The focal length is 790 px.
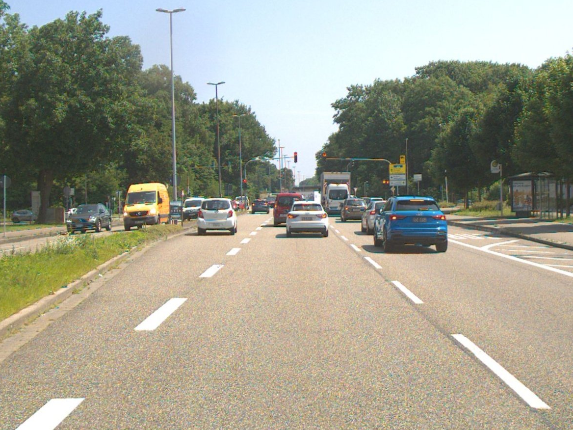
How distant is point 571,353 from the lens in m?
7.89

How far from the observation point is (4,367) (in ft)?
24.1

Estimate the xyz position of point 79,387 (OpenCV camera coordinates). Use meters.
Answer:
(-1.68, 1.34, 6.52)

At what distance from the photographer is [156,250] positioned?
2367 centimetres

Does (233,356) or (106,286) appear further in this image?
(106,286)

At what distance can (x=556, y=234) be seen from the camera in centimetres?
2857

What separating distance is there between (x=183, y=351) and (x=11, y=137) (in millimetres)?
57604

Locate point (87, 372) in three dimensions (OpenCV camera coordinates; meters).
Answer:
(-1.76, 1.32, 7.06)

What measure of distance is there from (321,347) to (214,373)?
5.14 feet

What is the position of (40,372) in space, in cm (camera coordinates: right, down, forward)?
(-220, 134, 715)

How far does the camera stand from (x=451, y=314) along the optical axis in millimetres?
10504

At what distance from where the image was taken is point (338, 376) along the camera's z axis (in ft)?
22.6

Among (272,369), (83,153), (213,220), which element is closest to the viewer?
(272,369)

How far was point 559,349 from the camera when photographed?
7992 millimetres

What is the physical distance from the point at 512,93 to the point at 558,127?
15.6 m

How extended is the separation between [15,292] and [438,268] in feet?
30.8

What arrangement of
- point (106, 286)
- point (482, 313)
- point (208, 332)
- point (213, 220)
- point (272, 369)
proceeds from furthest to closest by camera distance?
1. point (213, 220)
2. point (106, 286)
3. point (482, 313)
4. point (208, 332)
5. point (272, 369)

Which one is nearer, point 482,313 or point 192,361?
point 192,361

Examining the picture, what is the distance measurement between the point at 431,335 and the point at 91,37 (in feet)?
183

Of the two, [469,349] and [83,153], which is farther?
[83,153]

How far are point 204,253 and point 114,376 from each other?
15.8m

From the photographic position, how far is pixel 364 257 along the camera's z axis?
20349 mm

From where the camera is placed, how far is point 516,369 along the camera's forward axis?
7.06 metres
